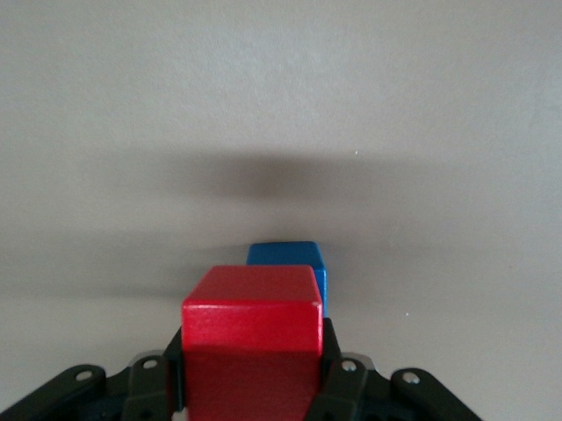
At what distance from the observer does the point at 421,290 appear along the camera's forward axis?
0.260 m

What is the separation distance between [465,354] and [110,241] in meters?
0.293

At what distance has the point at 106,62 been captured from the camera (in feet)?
0.704

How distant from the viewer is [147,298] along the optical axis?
257mm

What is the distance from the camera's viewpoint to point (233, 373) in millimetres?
125

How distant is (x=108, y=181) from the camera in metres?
0.234

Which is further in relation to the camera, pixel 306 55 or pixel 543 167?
pixel 543 167

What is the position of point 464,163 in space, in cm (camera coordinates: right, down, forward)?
(12.6, -3.4, 23.6)

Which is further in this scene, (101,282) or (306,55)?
(101,282)

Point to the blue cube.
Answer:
[290,262]

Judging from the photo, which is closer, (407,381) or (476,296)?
(407,381)

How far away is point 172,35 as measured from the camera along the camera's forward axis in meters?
0.211

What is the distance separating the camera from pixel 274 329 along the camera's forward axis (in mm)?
124

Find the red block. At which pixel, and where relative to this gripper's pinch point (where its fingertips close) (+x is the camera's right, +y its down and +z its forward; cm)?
[252,338], offset (-0.1, -1.3, -4.0)

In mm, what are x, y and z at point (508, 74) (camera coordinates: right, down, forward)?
(149, -90, 222)

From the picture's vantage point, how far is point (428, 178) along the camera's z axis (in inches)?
9.38

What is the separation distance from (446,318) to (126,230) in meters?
0.253

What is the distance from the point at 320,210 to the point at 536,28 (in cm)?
18.0

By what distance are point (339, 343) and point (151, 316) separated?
0.149m
